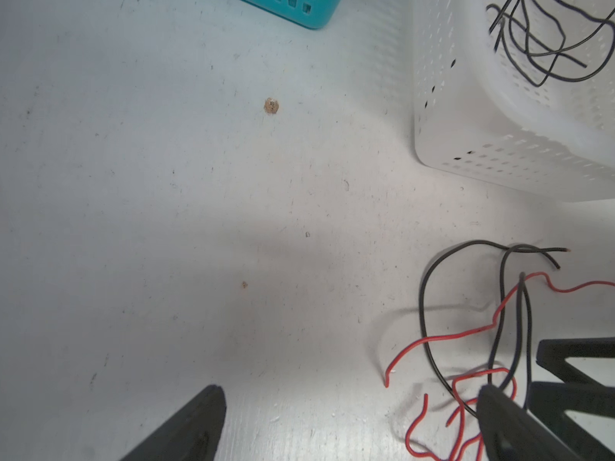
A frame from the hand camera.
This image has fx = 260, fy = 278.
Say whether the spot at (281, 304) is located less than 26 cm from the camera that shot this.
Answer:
yes
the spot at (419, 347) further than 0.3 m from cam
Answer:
no
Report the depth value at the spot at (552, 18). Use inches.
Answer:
11.5 in
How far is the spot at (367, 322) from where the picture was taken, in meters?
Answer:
0.176 m
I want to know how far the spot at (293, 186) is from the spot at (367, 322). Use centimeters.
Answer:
10.6 cm
